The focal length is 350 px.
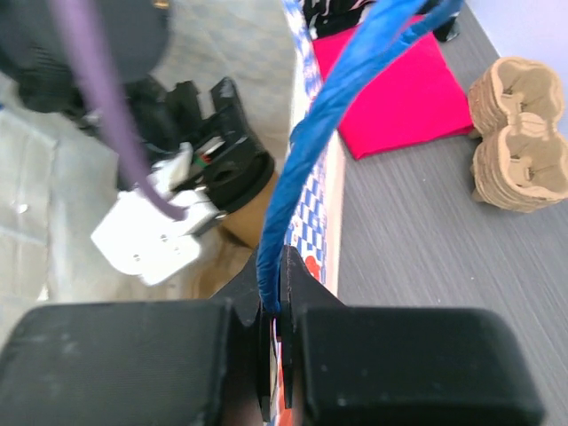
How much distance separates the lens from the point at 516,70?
1.614 ft

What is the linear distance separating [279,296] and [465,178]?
20.69 inches

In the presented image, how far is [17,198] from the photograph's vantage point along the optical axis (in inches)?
15.78

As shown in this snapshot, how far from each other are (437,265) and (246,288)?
0.45 m

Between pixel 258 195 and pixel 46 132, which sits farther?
pixel 46 132

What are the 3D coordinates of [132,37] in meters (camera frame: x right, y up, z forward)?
(-0.061, 0.070, 0.138)

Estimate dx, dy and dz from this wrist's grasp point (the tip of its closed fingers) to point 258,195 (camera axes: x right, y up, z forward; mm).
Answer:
(-22, 34, 175)

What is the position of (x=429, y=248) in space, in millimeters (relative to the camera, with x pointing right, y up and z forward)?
(201, -51, 485)

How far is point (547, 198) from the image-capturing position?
43.2cm

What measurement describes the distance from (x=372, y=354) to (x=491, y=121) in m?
0.55

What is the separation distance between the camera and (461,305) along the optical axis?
1.538ft

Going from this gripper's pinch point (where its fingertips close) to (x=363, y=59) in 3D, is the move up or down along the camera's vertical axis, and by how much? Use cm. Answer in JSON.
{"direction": "up", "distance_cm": 4.3}

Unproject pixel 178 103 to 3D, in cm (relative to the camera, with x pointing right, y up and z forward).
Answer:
(-7.5, 7.7, 24.6)

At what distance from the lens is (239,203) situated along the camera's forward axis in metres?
0.32

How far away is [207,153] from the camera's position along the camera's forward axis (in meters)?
0.23

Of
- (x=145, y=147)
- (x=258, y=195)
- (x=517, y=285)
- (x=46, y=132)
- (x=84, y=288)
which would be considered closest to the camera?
(x=145, y=147)

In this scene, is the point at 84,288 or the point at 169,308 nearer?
the point at 169,308

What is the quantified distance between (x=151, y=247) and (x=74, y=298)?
268 millimetres

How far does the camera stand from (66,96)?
0.17 m

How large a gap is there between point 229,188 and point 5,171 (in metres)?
0.29

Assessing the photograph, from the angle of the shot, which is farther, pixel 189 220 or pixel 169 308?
pixel 189 220

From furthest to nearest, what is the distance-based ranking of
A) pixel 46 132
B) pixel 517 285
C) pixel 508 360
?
pixel 517 285 > pixel 46 132 > pixel 508 360

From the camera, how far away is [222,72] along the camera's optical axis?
1.556 feet

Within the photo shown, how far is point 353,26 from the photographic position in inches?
21.64

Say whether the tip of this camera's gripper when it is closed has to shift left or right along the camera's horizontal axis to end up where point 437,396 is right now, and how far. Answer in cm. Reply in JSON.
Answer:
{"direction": "right", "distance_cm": 1.6}

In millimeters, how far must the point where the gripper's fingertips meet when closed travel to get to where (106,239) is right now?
105

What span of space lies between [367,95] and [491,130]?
18.1 centimetres
